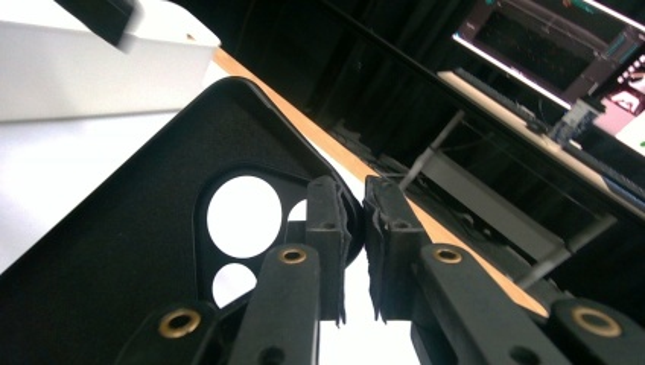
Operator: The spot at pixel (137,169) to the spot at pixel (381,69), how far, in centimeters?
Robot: approx. 211.2 cm
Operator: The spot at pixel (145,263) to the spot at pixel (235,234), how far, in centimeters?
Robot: approx. 22.1 cm
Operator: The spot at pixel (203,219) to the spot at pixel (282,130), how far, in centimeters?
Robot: approx. 3.5 cm
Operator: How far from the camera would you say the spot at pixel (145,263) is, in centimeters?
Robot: approx. 9.2 cm
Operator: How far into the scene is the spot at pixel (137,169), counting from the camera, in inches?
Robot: approx. 3.8 in
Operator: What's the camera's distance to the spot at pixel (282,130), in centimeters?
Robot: approx. 9.7 cm
